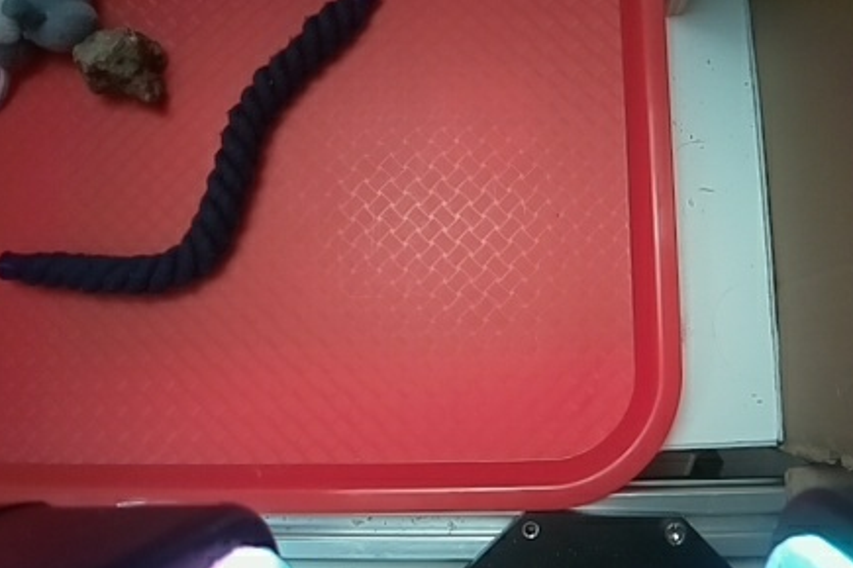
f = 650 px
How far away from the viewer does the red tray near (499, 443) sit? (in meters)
It's about 0.281 meters away.
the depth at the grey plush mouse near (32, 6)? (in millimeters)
278 millimeters or so.
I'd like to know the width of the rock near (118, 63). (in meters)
That'd be about 0.038 meters.
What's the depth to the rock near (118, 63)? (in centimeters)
About 27.6 centimeters from the camera.
